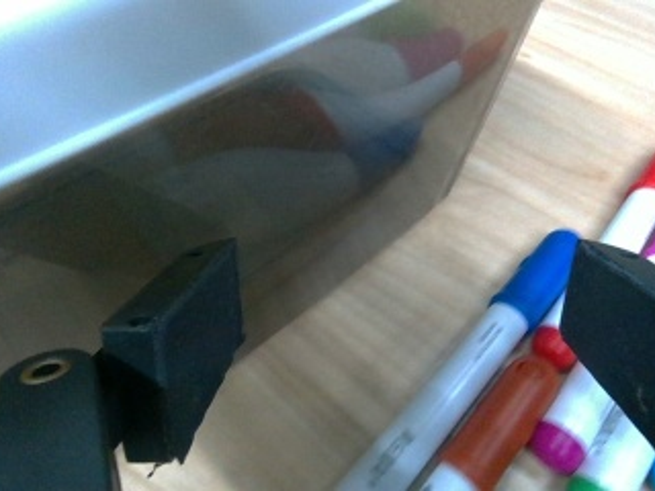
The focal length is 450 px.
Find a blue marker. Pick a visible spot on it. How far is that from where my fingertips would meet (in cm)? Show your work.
Where the fingertips would meet: pixel (392, 271), depth ≈ 11.2 cm
Blue marker: pixel (389, 465), depth ≈ 12.3 cm
Ahead = object depth - fingertip depth = 12.3 - 11.2 = 1.1 cm
Right of the fingertips ≈ 0.0 cm
Down from the fingertips ≈ 5.5 cm
Straight-line distance = √(ahead² + right² + down²) = √(1.1² + 0.0² + 5.5²) = 5.6 cm
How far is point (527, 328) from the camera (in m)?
0.150
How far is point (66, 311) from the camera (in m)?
0.075
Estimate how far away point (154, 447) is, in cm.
6.5
